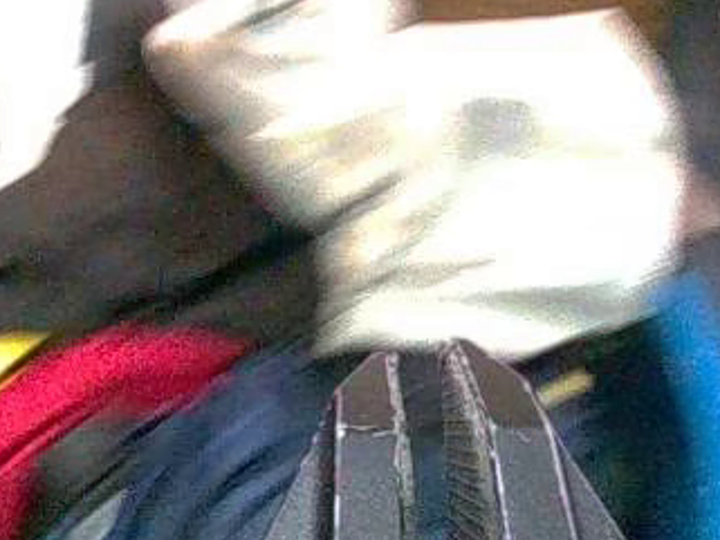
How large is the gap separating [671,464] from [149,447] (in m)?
0.186

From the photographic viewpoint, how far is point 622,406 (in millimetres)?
341

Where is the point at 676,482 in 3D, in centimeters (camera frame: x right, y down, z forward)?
(11.1, 7.6, 33.1)

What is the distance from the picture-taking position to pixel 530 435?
0.086 m

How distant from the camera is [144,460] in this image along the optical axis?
0.998 feet

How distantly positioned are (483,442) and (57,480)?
0.255 meters

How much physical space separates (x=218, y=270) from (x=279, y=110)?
0.208ft

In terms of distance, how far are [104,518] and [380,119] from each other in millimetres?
162

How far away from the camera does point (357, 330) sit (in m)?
0.331

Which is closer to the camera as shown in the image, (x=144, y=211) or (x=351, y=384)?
(x=351, y=384)

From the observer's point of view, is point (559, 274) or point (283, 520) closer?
point (283, 520)

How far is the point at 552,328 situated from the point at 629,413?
0.046 m

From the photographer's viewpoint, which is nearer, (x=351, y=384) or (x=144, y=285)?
(x=351, y=384)

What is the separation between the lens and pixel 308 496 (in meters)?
0.085

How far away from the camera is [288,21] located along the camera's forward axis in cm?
30.8

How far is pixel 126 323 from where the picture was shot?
33.3 cm

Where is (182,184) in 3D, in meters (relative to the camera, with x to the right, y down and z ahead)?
(-0.066, -0.032, 0.341)

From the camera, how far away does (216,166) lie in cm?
34.3

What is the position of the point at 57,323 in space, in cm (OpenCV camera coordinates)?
(-11.3, 2.0, 33.7)

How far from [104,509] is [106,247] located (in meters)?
0.097

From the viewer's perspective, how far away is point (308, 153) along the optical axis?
1.062 feet
